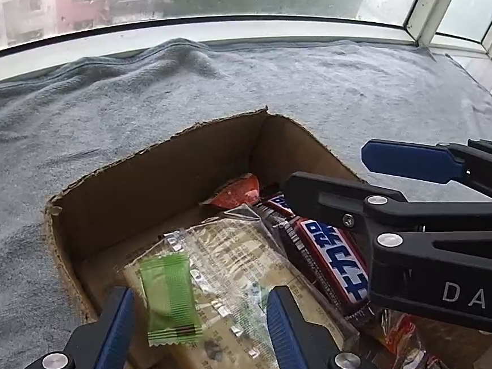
(1) If this photo were rotated 180 degrees, would the green candy located at 170,307 end up right of centre?
Solution: Yes.
(2) Would rotating the camera to the left push the green candy located at 170,307 further from the centre of view?
Solution: No.
